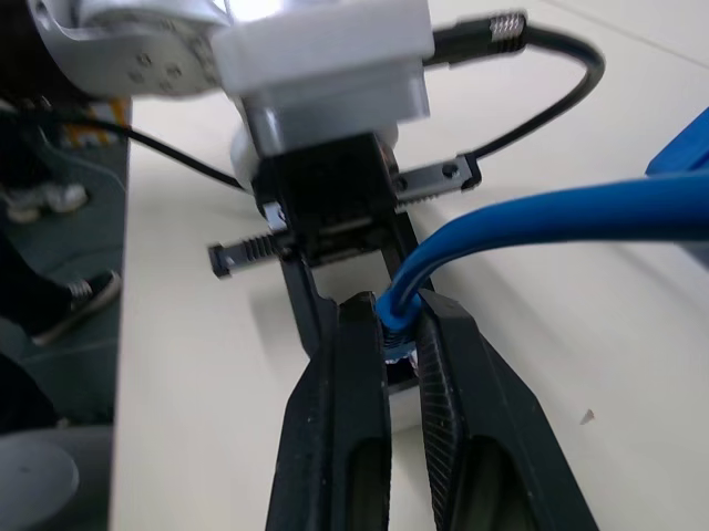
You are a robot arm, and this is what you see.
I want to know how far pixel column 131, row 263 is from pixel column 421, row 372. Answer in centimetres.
roughly 19.8 centimetres
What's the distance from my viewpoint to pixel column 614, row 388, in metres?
Maybe 0.158 metres.
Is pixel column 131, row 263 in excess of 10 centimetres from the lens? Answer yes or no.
yes
